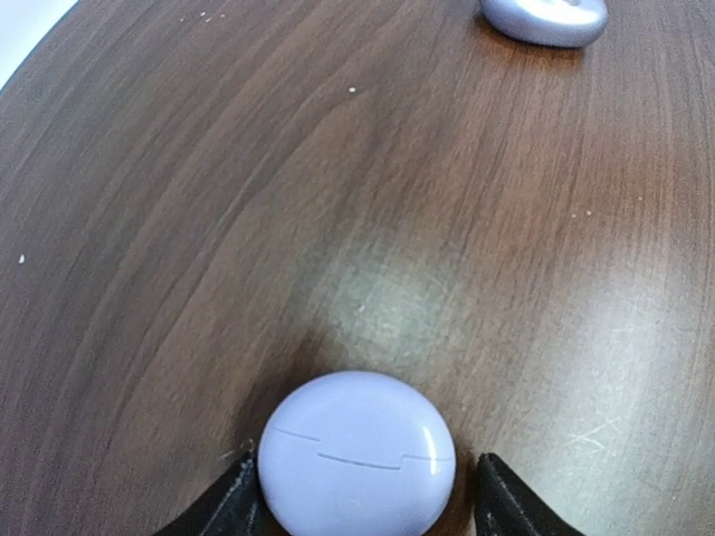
Prompt: What's the depth of the round case seen at [355, 448] in this frame? Answer in a sentence.
Response: The camera's distance to the round case seen at [355, 448] comes out to 3.1 inches.

Prompt: Is it more than 4 inches from the camera to point [594, 74]?
Response: yes

Prompt: is point [289, 82] closer than 3 inches to the camera
Response: no

Prompt: Report the point-to-point distance between the round case seen at [355, 448] and point [133, 490]. Answer in a sentence.
Response: Measured in 3D, the distance from the round case seen at [355, 448] to point [133, 490] is 3.2 inches.

